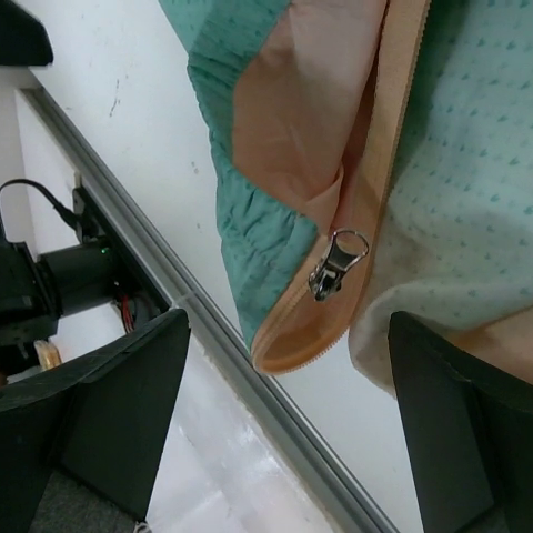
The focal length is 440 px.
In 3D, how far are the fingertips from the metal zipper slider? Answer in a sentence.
The gap is 3.6 centimetres.
